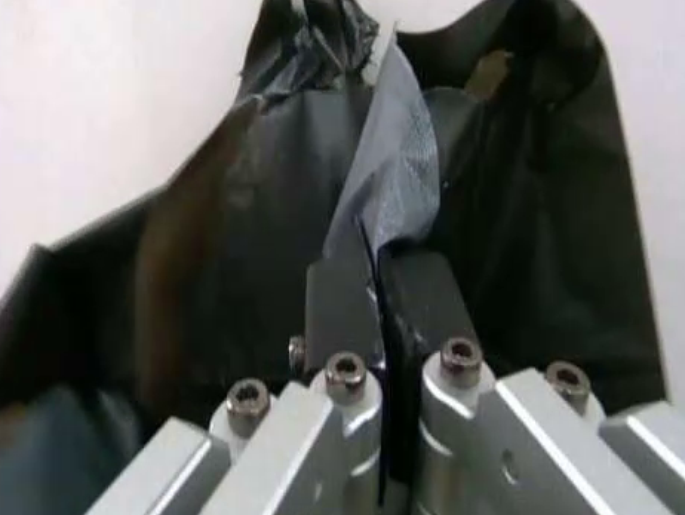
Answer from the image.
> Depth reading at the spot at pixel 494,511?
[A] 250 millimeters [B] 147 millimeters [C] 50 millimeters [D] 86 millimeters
D
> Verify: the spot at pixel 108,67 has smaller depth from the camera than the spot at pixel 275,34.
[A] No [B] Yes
A
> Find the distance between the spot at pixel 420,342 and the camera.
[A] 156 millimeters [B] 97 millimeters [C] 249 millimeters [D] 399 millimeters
B
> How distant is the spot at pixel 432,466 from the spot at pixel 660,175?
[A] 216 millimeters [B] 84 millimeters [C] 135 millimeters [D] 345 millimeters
A
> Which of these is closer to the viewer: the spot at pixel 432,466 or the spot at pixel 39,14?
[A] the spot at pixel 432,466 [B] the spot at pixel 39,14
A
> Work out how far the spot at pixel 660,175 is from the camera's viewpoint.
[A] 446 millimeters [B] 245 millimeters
B
